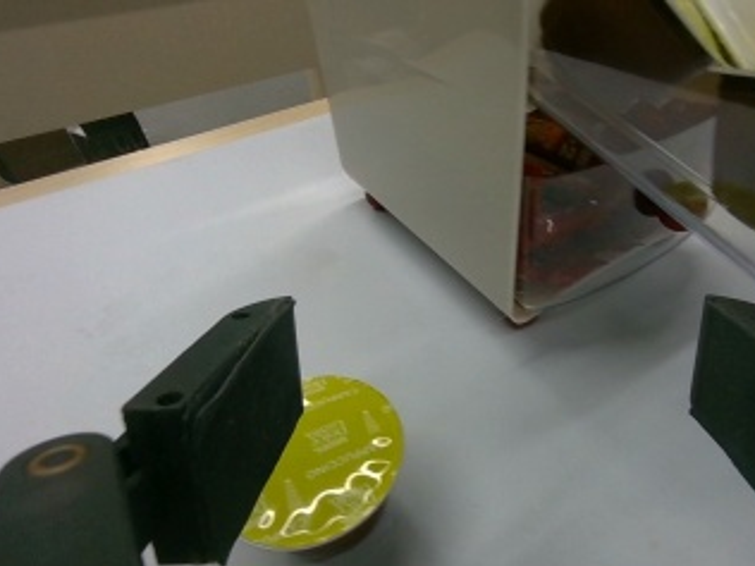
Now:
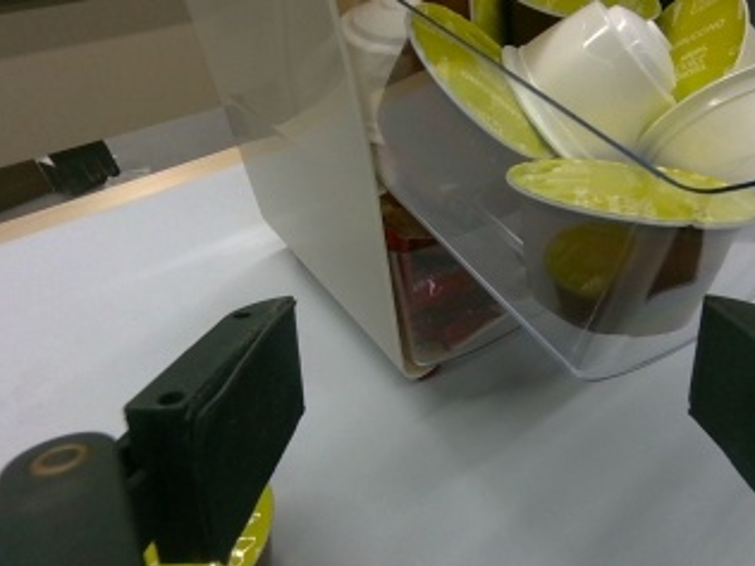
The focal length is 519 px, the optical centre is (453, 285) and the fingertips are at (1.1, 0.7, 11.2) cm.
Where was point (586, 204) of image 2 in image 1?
out of view
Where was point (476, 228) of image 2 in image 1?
[633, 151]
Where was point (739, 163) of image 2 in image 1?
out of view
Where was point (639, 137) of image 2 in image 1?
out of view
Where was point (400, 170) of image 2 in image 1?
[557, 83]
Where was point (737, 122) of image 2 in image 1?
out of view
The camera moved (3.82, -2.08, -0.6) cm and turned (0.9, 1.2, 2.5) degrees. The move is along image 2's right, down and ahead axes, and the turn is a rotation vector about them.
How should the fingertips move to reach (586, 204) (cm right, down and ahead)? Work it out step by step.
Match in image 1: out of view, so can't triangulate
Depth by eye ≈ 9.6 cm
Right of the camera = (x − centre x) × depth / focal length = (586 − 453) × 9.6 / 519 = 2.5 cm
Down from the camera = (y − centre y) × depth / focal length = (204 − 285) × 9.6 / 519 = -1.5 cm
Offset = (right, down, depth) − fingertips = (2.5, -1.5, 9.6) − (1.1, 0.7, 11.2) = (1.4, -2.2, -1.6) cm
Would the fingertips close on that exact spot? no
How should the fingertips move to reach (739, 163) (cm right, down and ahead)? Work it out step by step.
Match in image 1: out of view, so can't triangulate
Depth by eye ≈ 12.3 cm
Right of the camera = (x − centre x) × depth / focal length = (739 − 453) × 12.3 / 519 = 6.8 cm
Down from the camera = (y − centre y) × depth / focal length = (163 − 285) × 12.3 / 519 = -2.9 cm
Offset = (right, down, depth) − fingertips = (6.8, -2.9, 12.3) − (1.1, 0.7, 11.2) = (5.7, -3.6, 1.1) cm
Would the fingertips close on that exact spot? no
